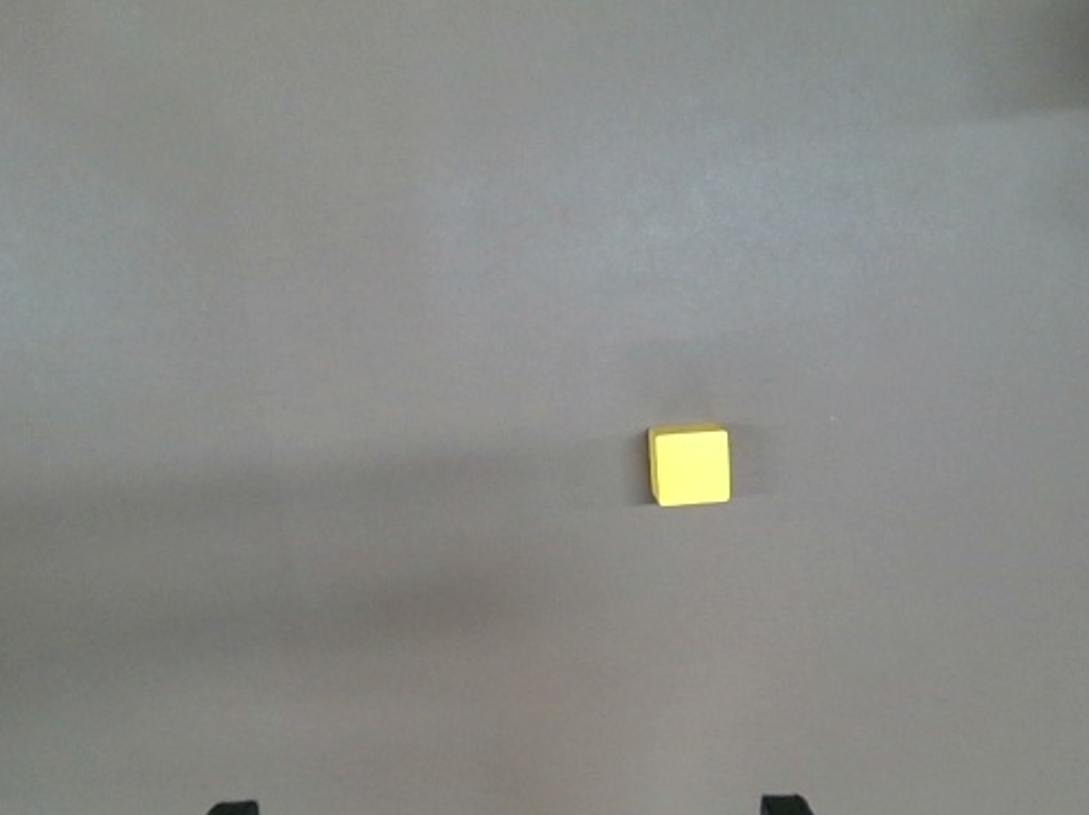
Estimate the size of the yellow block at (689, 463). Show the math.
Actual span ≈ 5.4 cm
Edge pixels: (689, 426), (689, 504)
Apparent span = 504 - 426 = 78 px
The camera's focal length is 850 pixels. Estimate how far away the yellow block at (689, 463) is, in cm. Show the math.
Distance from the camera = focal length × actual span / apparent span = 850 × 5.4 / 78 = 58.8 cm
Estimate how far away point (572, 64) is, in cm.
56.7
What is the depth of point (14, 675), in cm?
66.5
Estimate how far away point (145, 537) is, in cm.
63.9
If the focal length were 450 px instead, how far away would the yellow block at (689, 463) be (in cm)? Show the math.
Distance from the camera = focal length × actual span / apparent span = 450 × 5.4 / 78 = 31.2 cm
